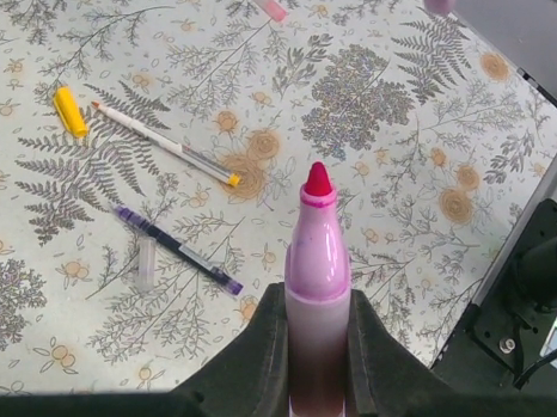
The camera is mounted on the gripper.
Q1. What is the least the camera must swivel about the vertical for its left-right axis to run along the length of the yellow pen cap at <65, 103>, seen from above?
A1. 60°

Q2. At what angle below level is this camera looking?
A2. 61°

